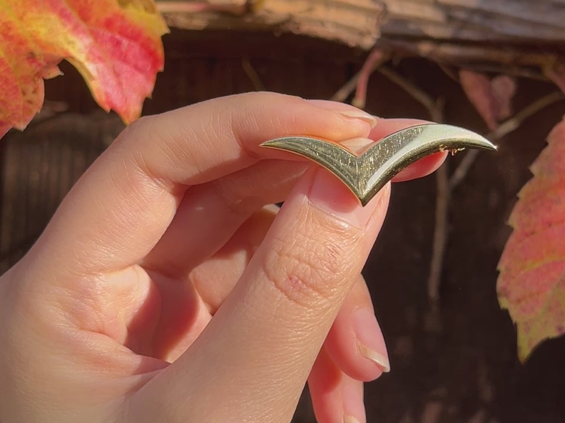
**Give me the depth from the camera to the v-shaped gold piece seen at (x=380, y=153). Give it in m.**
0.215 m

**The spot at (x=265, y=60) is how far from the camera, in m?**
0.323 m

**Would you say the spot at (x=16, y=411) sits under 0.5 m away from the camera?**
yep

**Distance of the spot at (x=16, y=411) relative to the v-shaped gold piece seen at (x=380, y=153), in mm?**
102 mm

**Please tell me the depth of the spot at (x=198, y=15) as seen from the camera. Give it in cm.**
27.7 cm

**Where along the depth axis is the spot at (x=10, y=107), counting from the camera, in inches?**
9.2 in

